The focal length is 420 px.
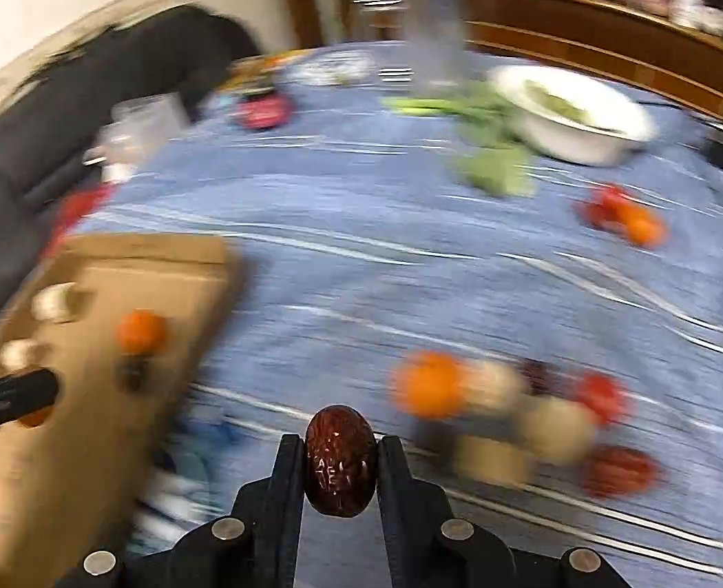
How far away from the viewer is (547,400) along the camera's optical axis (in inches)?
7.75

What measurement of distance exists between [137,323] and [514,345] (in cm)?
24.3

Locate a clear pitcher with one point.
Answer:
(435, 41)

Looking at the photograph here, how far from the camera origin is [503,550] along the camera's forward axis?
66 millimetres

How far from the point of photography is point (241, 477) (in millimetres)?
207

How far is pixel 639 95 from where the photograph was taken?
44.5 centimetres

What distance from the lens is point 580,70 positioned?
2.413ft

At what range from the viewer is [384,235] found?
0.315m

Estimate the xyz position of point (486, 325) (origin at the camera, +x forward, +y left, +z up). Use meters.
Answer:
(0.251, -0.077, -0.018)

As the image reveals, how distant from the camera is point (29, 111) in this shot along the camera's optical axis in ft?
2.675

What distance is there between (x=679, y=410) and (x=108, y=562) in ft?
0.897

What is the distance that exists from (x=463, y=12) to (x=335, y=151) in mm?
209

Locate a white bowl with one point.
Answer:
(576,117)

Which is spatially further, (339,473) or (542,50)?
(542,50)

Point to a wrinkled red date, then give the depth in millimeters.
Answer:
(340,460), 107 millimeters

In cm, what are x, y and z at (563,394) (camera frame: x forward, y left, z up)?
(21.3, -11.4, -5.3)

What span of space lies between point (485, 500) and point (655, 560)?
103 millimetres

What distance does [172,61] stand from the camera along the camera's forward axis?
1.040 m

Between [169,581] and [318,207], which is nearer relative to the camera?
[169,581]

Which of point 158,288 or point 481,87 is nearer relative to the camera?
point 158,288
